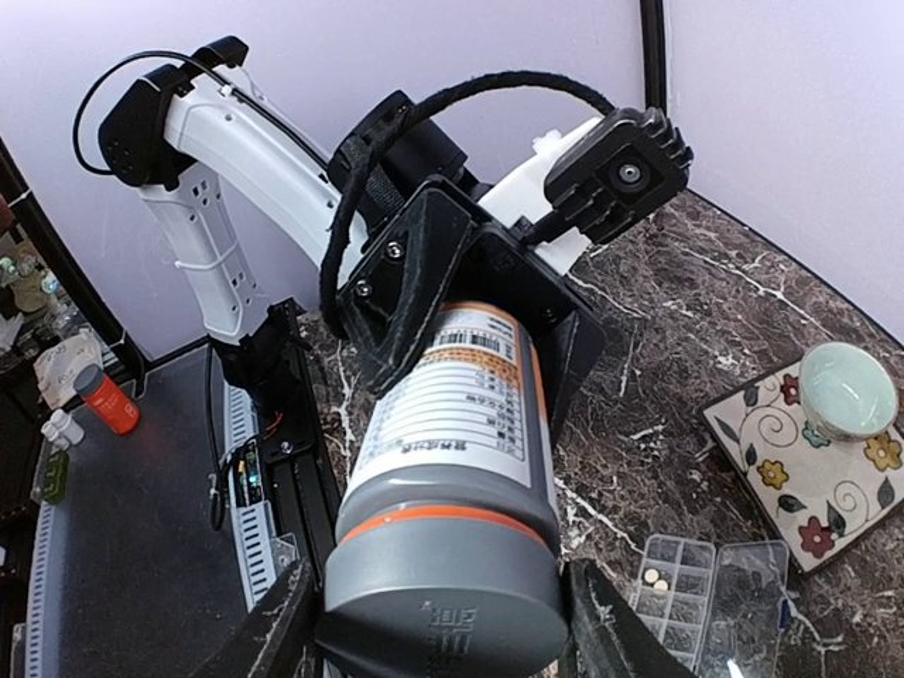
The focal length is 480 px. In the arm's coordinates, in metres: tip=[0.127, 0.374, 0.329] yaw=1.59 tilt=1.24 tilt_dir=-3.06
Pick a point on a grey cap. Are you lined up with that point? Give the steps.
Grey cap: at (445, 595)
Going straight down, the gripper lands at: (440, 585)
Error right in the picture ≈ 0.005 m
Error up in the picture ≈ -0.009 m
Picture right, in the arm's axes = (cos(yaw), sin(yaw)) = (cos(1.59), sin(1.59)) = (-0.019, 1.000)
Picture up, in the arm's axes = (-sin(yaw), cos(yaw)) = (-1.000, -0.019)
Move = error right * picture right + error up * picture up = 0.005 * (-0.019, 1.000) + (-0.009) * (-1.000, -0.019) = (0.009, 0.005) m
Goal = tip + move = (0.127, 0.374) + (0.009, 0.005) = (0.136, 0.379) m
Distance to move = sqrt(0.009^2 + 0.005^2) = 0.010 m
Lined up (within 0.02 m)? 0.010 < 0.02, so yes
